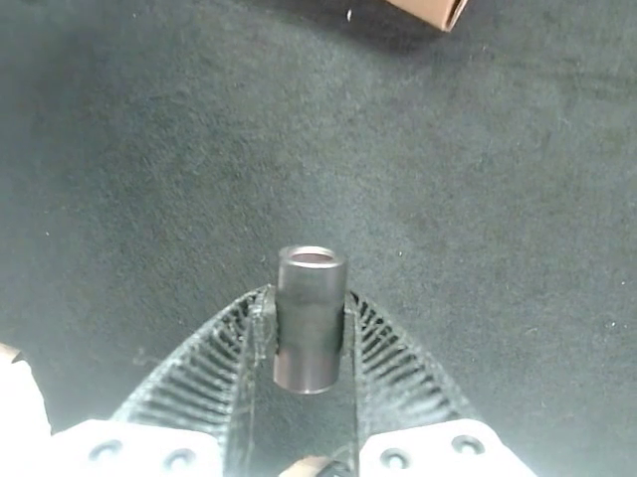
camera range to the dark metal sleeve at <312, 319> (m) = 0.121
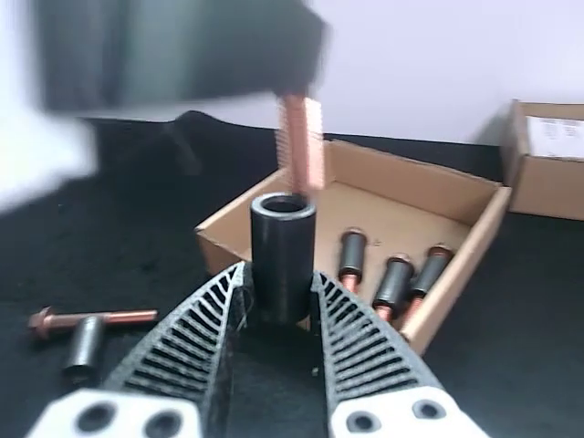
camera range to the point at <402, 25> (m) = 0.382
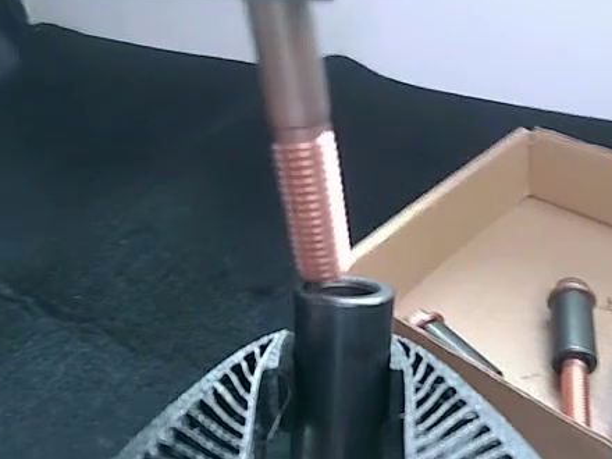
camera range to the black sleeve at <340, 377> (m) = 0.118
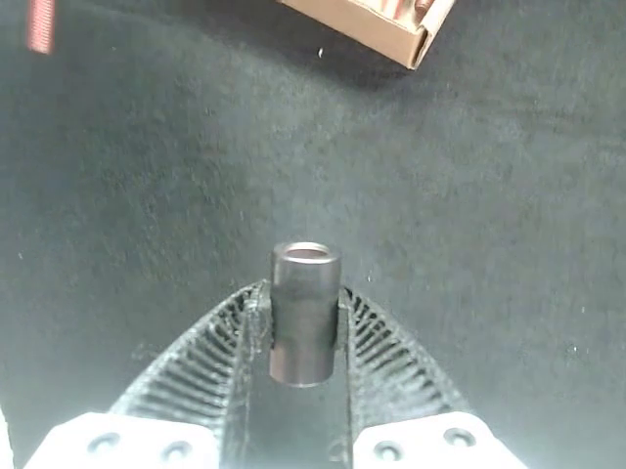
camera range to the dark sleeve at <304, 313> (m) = 0.119
